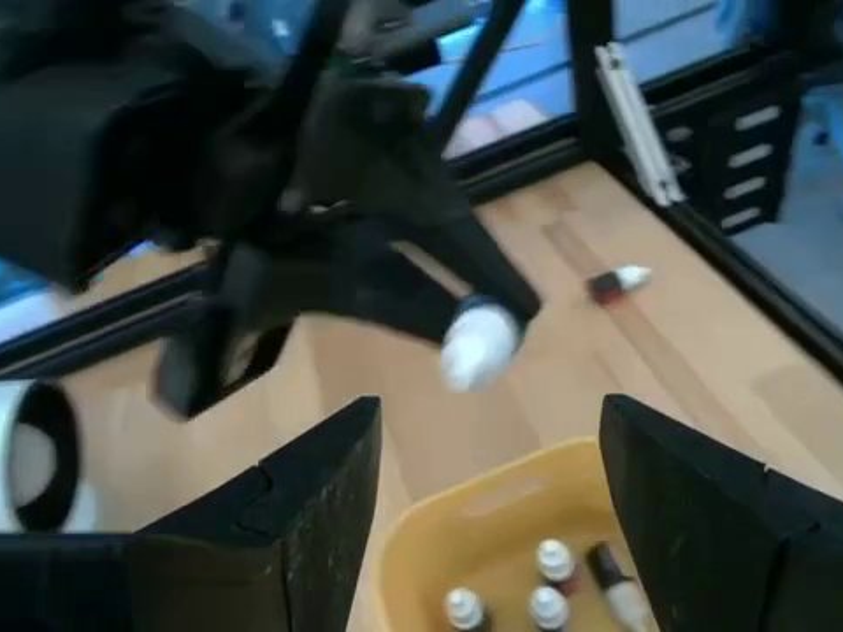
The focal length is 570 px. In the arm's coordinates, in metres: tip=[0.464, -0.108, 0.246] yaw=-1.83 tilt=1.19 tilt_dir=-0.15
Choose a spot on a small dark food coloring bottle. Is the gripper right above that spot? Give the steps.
Small dark food coloring bottle: pixel (555, 559)
Going straight down, the gripper lands: below the picture
Error right in the picture ~ -0.006 m
Error up in the picture ~ 0.062 m
Picture right, in the arm's axes = (cos(yaw), sin(yaw)) = (cos(-1.83), sin(-1.83)) = (-0.256, -0.967)
Picture up, in the arm's axes = (-sin(yaw), cos(yaw)) = (0.967, -0.256)
Move = error right * picture right + error up * picture up = -0.006 * (-0.256, -0.967) + 0.062 * (0.967, -0.256) = (0.061, -0.010) m
New position = tip + move = (0.464, -0.108) + (0.061, -0.010) = (0.525, -0.118) m
Length of the move = sqrt(0.061**2 + (-0.010)**2) = 0.062 m
Lined up (within 0.02 m)? 0.062 >= 0.02, so no
